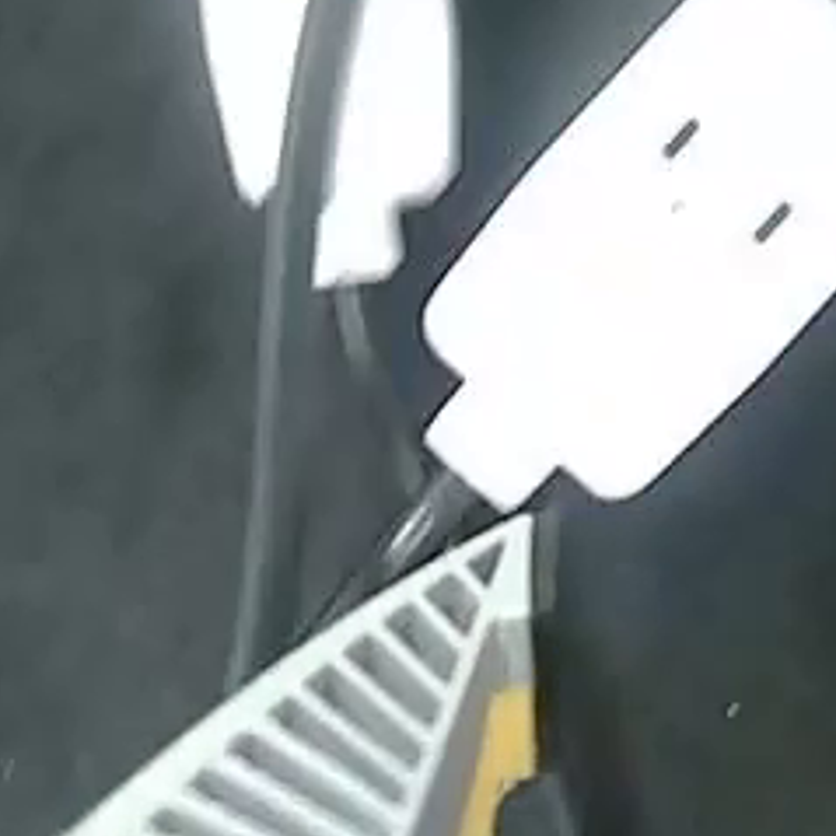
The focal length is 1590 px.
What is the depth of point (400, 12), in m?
0.150
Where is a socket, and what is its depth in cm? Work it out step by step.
Location: (690, 218)
Edge pixels: (550, 148), (777, 355)
Span in the image = sqrt((777 - 550)^2 + (355 - 148)^2) = 307 px
Actual span ≈ 2.9 cm
Distance = focal length * actual span / span in the image = 1590 * 2.9 / 307 = 15.0 cm
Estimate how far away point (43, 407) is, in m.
0.169
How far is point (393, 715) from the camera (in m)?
0.103
